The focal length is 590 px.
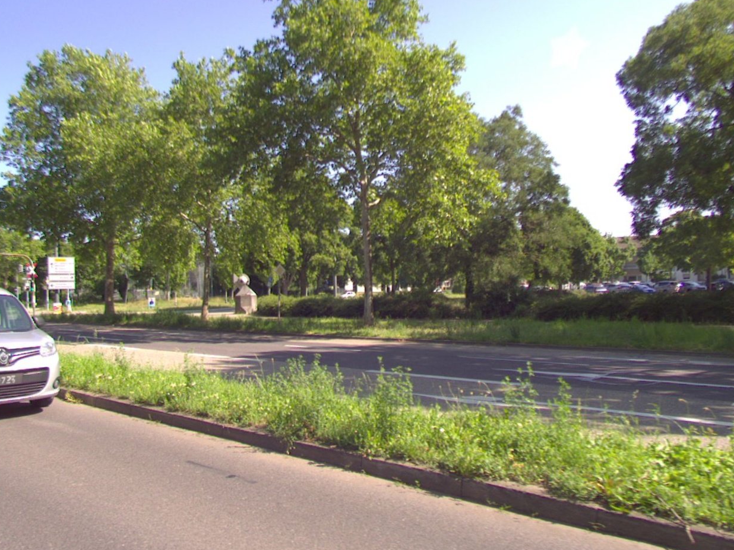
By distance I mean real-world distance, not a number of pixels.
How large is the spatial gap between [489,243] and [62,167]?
28980 millimetres

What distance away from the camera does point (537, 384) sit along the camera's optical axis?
9662mm

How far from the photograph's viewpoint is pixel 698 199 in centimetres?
2118

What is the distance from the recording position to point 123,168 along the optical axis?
94.8ft

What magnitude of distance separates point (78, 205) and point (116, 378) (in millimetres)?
32195

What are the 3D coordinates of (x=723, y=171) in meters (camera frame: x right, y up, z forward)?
(12.97, 3.67, 22.48)

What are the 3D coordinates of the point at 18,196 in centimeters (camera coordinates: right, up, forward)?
(-2157, 473, 3558)

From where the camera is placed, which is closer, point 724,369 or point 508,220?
point 724,369

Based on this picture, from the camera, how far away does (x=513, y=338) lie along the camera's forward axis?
1838cm

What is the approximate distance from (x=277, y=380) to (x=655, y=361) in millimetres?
8492

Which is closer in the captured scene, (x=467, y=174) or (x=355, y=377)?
(x=355, y=377)

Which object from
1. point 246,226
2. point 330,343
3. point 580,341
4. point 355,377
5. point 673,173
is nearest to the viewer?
point 355,377

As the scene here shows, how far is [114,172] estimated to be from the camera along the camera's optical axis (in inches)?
1180

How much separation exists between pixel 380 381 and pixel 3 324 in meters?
6.22

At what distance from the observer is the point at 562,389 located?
9.23 m

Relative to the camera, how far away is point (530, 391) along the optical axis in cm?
903

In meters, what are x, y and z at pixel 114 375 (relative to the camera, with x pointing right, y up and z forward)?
(-3.93, -1.53, 8.99)

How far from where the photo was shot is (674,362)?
1312 centimetres

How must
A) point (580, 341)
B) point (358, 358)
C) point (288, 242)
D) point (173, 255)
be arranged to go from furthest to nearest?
1. point (173, 255)
2. point (288, 242)
3. point (580, 341)
4. point (358, 358)

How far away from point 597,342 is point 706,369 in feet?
16.3

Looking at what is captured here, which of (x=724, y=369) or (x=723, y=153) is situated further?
(x=723, y=153)

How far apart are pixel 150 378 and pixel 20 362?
1817mm

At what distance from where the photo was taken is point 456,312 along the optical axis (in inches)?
1229
